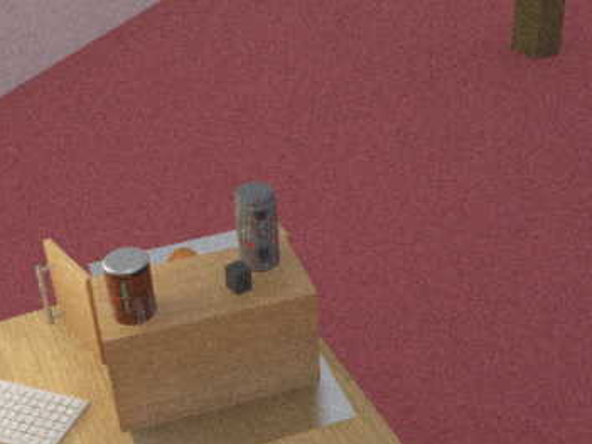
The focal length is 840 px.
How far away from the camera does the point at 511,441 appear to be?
2.191 meters

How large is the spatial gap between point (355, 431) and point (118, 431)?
0.404 metres

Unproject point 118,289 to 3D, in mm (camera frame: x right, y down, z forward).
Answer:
(-281, 107, 1327)

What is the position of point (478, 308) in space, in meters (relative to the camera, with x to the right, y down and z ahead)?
(0.575, 0.271, 2.664)

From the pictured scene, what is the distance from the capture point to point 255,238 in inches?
56.57

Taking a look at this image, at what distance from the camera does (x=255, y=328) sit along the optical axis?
4.658ft

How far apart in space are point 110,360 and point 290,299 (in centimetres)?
31.1

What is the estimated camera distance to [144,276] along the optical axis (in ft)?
4.372

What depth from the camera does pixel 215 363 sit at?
1431 mm

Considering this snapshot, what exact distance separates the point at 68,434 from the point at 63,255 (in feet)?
1.065

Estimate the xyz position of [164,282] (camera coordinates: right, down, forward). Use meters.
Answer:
(-0.231, 0.107, 1.468)

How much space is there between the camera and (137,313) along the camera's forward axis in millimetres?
1354

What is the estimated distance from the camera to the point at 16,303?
2801 millimetres

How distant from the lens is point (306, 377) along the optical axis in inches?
59.48

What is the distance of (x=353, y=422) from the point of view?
1440mm
